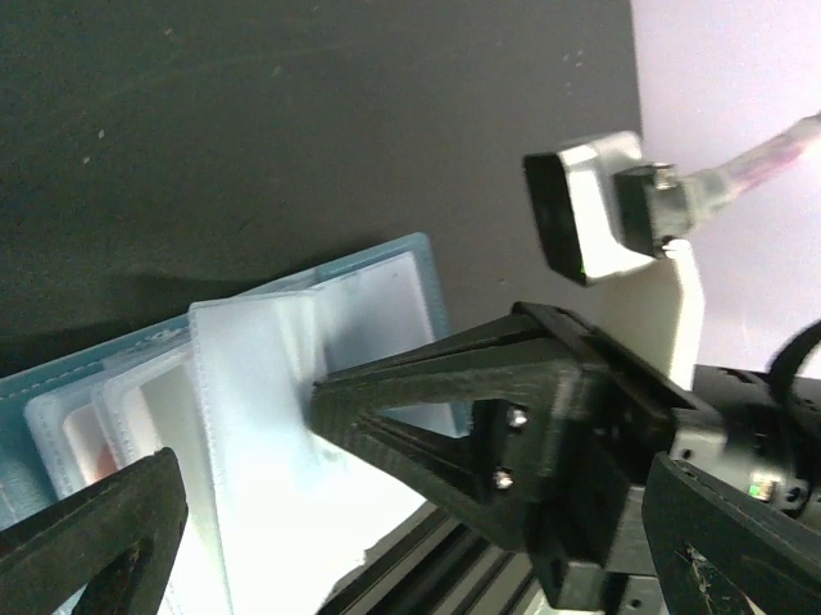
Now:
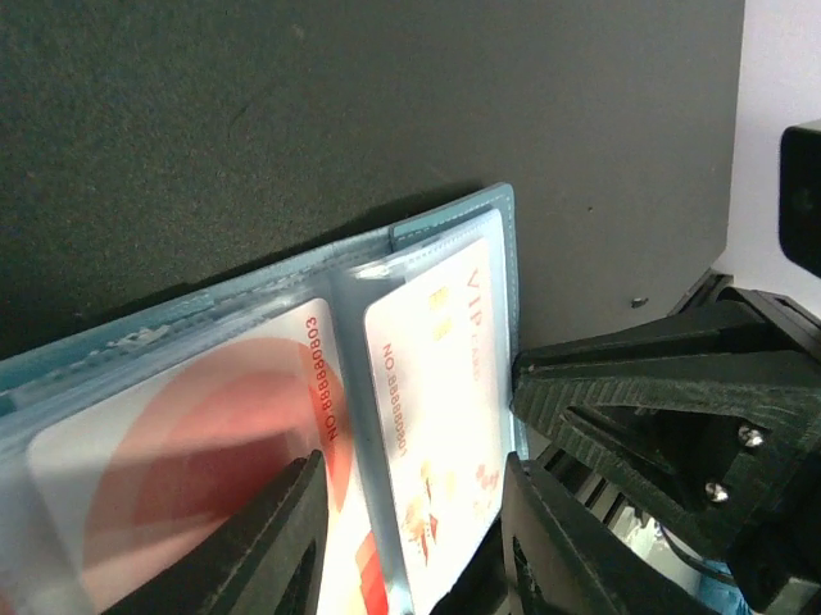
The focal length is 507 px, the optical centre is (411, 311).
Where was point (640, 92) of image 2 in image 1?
hidden
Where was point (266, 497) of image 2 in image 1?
on the gripper
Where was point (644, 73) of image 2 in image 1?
hidden
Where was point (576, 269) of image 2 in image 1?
hidden
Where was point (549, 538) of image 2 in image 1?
on the gripper
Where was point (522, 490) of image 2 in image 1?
on the gripper
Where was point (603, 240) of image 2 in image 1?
hidden
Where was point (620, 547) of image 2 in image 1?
on the gripper
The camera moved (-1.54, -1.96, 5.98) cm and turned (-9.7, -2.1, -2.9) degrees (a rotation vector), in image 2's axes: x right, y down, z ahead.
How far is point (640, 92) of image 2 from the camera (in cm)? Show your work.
Same point in image 1: hidden, so can't triangulate
Depth ≈ 25.9 cm
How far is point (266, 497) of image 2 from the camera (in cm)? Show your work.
Same point in image 1: it moves with the camera, so can't triangulate
Depth ≈ 7.4 cm
